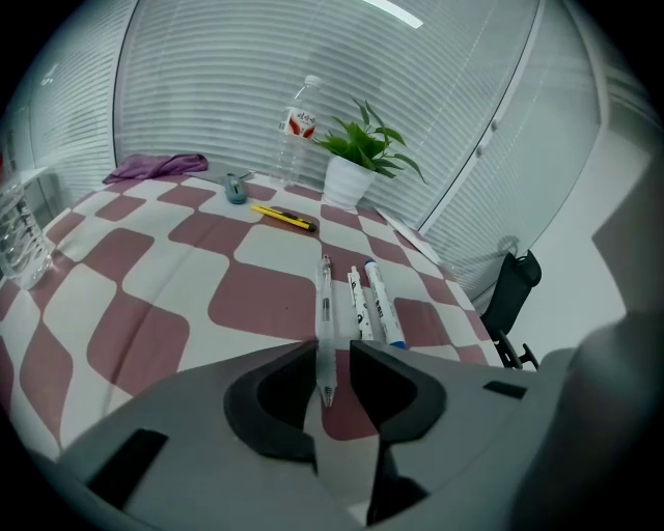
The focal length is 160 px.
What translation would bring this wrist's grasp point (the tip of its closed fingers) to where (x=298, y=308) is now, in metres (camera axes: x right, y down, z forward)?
(-0.038, -0.016, 0.020)

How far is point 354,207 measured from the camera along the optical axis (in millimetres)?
369

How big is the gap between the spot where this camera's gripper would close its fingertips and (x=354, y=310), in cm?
4.3

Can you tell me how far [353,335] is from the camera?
0.130 metres

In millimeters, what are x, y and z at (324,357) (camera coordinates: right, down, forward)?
(-7, 73, 112)

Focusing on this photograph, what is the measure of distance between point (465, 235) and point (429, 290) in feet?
1.979

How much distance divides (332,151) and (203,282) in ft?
0.972

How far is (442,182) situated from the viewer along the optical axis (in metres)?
0.414

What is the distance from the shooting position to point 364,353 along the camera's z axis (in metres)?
0.082

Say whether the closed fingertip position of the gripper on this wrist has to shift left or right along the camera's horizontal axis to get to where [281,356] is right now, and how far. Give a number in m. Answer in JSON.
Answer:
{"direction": "left", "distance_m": 0.036}

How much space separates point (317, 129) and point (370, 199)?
0.244m

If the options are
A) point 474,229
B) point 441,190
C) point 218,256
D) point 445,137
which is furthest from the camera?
point 474,229

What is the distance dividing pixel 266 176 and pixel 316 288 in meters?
0.325

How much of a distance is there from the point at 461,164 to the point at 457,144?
67mm

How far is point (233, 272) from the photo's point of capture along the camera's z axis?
5.09 inches

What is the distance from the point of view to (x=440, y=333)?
17.0cm

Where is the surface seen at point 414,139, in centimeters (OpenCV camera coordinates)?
(22.1, -34.3, 32.8)

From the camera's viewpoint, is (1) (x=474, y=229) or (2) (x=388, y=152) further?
(1) (x=474, y=229)

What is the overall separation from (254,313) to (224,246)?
86 mm

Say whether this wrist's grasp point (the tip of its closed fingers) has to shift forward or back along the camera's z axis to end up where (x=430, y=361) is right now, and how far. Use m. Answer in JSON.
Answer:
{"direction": "back", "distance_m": 0.050}

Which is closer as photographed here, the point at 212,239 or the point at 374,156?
the point at 212,239

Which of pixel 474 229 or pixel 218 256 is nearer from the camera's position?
pixel 218 256

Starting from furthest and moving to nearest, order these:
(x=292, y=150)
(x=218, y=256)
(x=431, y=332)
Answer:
(x=292, y=150), (x=431, y=332), (x=218, y=256)

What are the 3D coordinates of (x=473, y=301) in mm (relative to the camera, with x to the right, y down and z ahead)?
(1275, 329, 1118)

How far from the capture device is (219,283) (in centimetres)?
11.6

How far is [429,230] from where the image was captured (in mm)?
548

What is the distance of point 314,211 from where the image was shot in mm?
278
